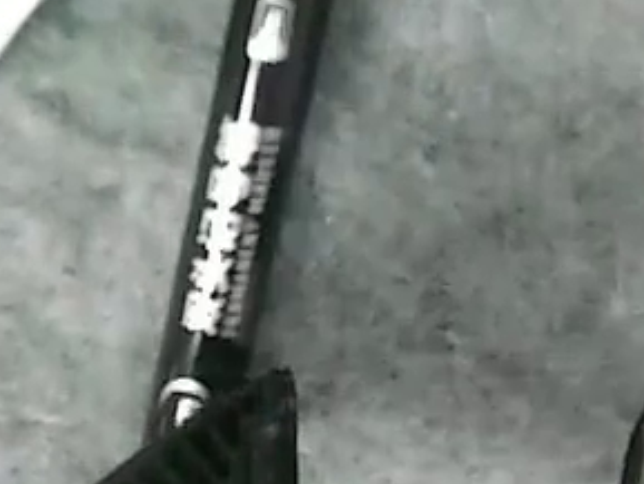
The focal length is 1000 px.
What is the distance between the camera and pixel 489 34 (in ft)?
0.356

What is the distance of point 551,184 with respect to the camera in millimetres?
114

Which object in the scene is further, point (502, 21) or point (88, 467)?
point (88, 467)

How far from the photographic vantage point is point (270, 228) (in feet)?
0.374

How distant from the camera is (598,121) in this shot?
111mm

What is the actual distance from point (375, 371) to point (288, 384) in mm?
11

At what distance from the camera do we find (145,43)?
11.1cm

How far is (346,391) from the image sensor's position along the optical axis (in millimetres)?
125

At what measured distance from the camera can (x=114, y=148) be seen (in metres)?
0.115

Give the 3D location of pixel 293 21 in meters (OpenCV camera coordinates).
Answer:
(-0.003, -0.023, 0.103)

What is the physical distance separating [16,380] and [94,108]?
0.120 ft

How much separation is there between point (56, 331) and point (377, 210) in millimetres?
42

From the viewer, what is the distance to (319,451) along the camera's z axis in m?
0.128

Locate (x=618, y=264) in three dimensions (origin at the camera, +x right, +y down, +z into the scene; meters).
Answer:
(0.035, 0.003, 0.117)

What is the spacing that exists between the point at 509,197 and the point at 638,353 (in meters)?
0.026

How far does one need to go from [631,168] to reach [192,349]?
5.5 cm

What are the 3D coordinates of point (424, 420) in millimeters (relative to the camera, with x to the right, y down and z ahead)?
(13, 22, 126)

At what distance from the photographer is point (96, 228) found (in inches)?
4.67
